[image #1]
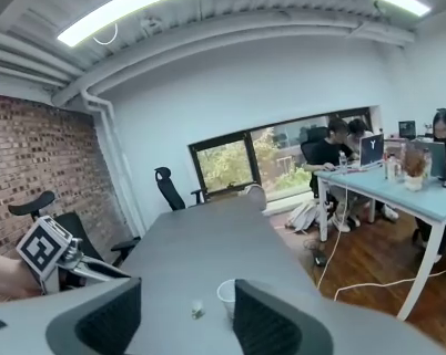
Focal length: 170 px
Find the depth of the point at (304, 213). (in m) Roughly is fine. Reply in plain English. The range from the camera to the point at (304, 213) is 2.0 meters.
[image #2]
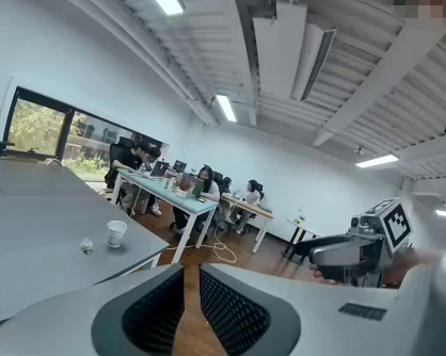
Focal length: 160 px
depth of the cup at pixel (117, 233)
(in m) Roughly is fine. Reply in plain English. From the viewpoint of this photo, the cup at pixel (117, 233) is 0.5 meters away.
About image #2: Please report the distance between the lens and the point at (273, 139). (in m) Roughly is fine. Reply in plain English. The depth of the point at (273, 139) is 4.5 meters.
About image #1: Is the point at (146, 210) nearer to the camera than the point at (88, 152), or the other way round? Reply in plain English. From the camera's viewpoint, the closer of the point at (88, 152) and the point at (146, 210) is the point at (88, 152).
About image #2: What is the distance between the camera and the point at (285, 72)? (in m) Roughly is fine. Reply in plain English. Relative to the camera, the point at (285, 72) sits at a depth of 1.9 meters.
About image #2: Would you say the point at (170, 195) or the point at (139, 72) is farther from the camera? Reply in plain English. Out of the point at (170, 195) and the point at (139, 72), the one further from the camera is the point at (139, 72).
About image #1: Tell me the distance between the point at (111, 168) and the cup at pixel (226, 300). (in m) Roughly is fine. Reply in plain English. The direct distance between the point at (111, 168) and the cup at pixel (226, 300) works out to 2.6 meters.
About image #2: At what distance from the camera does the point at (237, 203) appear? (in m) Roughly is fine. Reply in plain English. The estimated depth of the point at (237, 203) from the camera is 2.9 meters.
